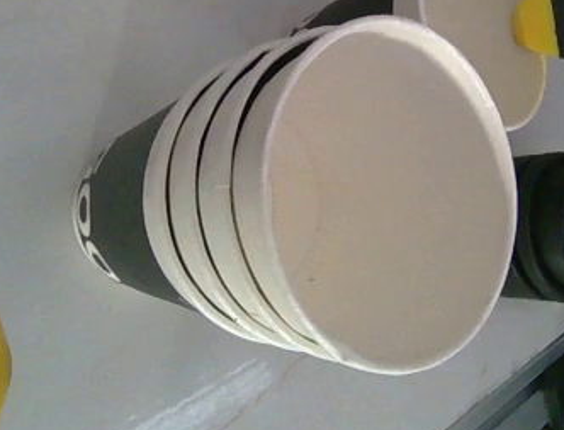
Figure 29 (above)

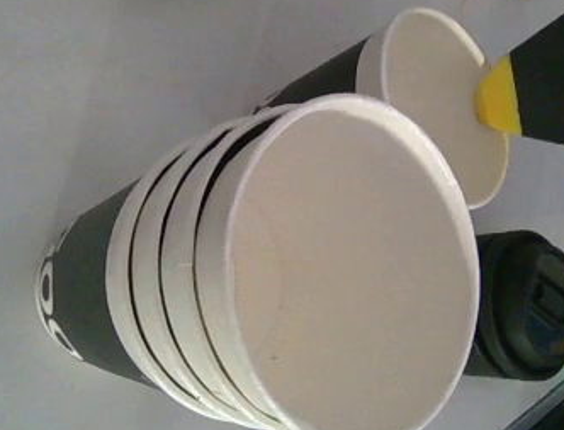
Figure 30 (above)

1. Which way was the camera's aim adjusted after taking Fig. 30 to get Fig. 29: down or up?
down
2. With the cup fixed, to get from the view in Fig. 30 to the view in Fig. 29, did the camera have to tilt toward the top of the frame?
no
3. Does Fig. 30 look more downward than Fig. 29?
no
